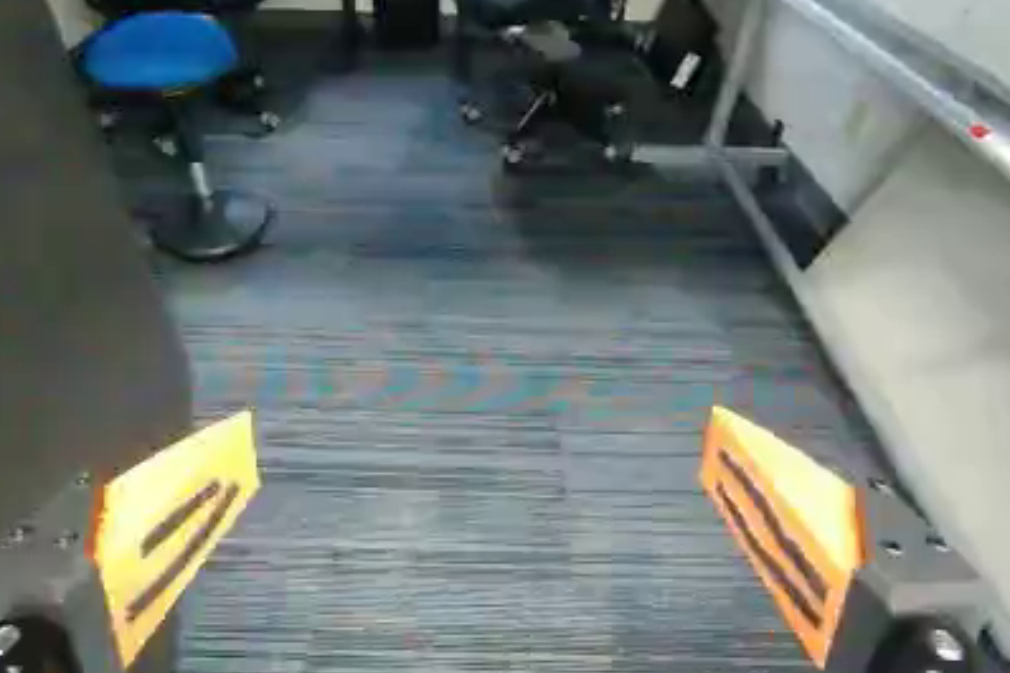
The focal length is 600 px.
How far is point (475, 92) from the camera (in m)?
2.568
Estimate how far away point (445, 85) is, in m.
2.621
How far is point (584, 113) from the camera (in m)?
2.390
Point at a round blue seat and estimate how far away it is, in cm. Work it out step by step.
Position in the image: (163, 49)
Edges: (87, 53), (234, 53)
Apparent span = 234 − 87 = 147 px
Real span ≈ 31.2 cm
Depth = focal length × real span ÷ apparent span = 600 × 31.2 ÷ 147 = 127.3 cm
